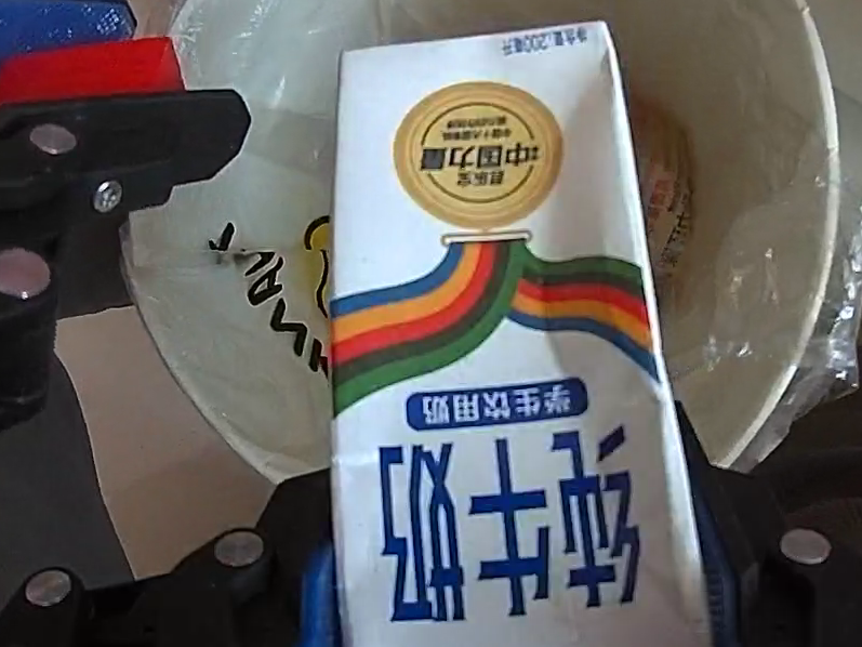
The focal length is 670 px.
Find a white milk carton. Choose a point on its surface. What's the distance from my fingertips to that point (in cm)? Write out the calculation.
Where the fingertips would meet: at (524, 443), depth ≈ 12.9 cm
White milk carton: at (506, 397), depth ≈ 9.1 cm
Ahead = object depth − fingertip depth = 9.1 − 12.9 = -3.8 cm
Right of the fingertips ≈ -0.3 cm
Down from the fingertips ≈ -1.7 cm
Distance = √(ahead² + right² + down²) = √((-3.8)² + (-0.3)² + (-1.7)²) = 4.2 cm
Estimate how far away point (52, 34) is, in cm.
10.8
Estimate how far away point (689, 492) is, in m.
0.084
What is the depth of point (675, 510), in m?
0.082
